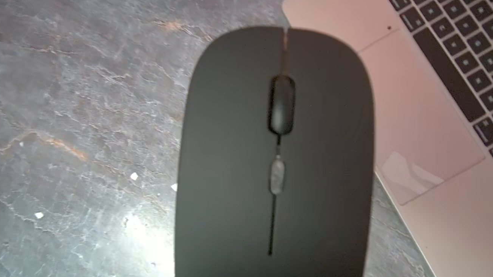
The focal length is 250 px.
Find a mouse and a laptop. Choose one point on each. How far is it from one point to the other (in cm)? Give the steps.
Mouse: at (277, 160), depth ≈ 7.0 cm
Laptop: at (483, 32), depth ≈ 23.6 cm
Gap across the image ≈ 23.0 cm
Depth gap = 23.6 − 7.0 = 16.6 cm
Straight-line distance = √(gap across the image² + depth gap²) = √(23.0² + 16.6²) = 28.4 cm
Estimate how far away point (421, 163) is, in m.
0.230
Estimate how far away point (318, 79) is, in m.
0.073
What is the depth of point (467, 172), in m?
0.225
